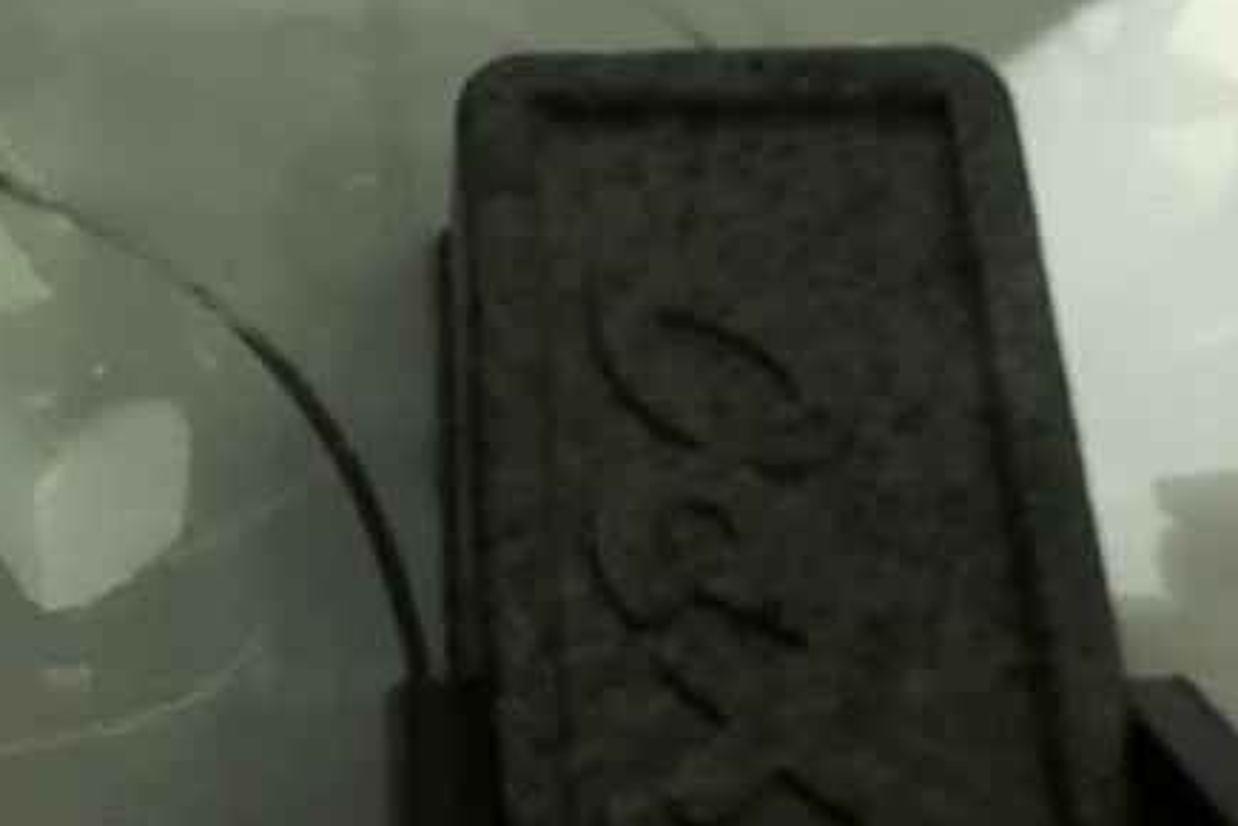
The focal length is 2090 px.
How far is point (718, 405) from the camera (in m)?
0.169
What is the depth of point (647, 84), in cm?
17.9
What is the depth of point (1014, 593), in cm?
16.1
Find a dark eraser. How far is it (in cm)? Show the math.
Pixel: (784, 516)
Edges: (488, 723), (1112, 606)
Apparent size = √((1112 - 488)² + (723 - 606)²) = 635 px
True size ≈ 4.9 cm
Depth = focal length · true size / apparent size = 2090 · 4.9 / 635 = 16.1 cm
